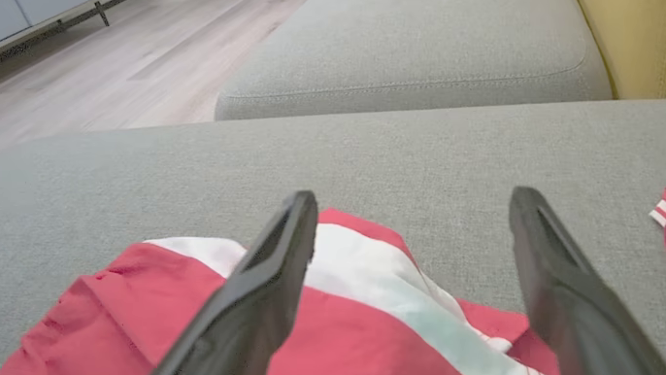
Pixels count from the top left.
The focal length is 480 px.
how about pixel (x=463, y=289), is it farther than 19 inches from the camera No.
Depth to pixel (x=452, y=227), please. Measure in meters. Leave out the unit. 0.293
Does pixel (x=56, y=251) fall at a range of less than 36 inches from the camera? Yes.
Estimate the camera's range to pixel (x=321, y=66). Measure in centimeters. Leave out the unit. 67.0
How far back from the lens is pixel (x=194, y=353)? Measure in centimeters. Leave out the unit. 7.3
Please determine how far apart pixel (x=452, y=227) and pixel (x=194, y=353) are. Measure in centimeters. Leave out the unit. 23.9
